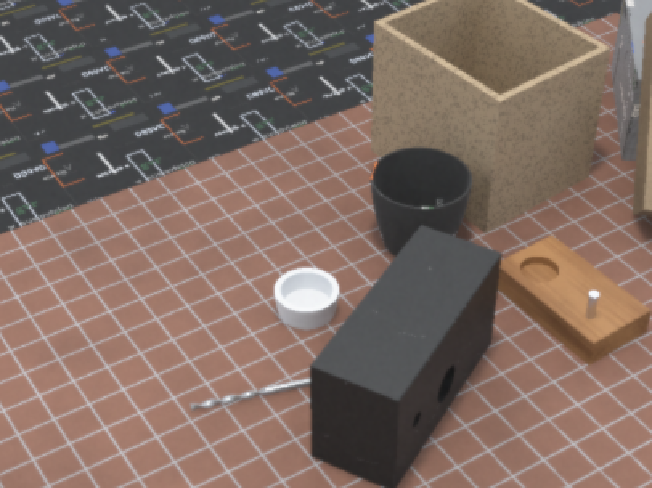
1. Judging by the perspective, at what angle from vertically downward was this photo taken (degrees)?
50°.
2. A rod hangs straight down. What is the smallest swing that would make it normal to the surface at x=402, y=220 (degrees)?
83°.
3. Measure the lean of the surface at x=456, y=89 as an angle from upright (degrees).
0°.
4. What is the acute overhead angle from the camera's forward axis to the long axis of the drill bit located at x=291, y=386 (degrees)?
74°.
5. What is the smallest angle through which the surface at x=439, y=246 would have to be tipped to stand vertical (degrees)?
90°.
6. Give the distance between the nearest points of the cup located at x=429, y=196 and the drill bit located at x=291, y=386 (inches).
4 inches.
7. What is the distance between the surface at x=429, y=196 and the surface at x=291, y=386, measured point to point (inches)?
6 inches.
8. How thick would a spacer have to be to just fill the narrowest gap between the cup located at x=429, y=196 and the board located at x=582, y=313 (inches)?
1 inch.
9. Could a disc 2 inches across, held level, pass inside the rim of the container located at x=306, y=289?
No.
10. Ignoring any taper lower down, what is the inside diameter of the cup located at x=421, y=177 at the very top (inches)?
2 inches.
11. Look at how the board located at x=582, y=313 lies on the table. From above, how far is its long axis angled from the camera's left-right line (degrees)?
55°.
